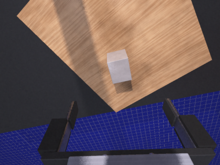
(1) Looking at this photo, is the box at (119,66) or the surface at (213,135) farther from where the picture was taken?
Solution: The surface at (213,135)
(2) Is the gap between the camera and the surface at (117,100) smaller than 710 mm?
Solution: Yep
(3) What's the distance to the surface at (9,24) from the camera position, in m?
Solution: 0.340 m
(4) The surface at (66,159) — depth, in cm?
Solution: 9.5 cm
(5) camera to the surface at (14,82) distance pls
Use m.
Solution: 0.437 m
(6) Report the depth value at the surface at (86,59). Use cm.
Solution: 39.4 cm
